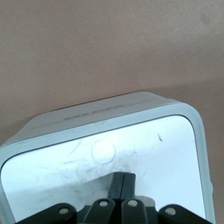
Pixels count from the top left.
camera depth of the point at column 110, row 176 - 15.6 centimeters
the bin located at column 195, row 144 depth (from camera) - 15.6 centimeters
the point at column 43, row 21 vs the point at column 19, row 222 nearer camera - the point at column 19, row 222
the point at column 39, row 8 distance from lens - 24.1 centimeters
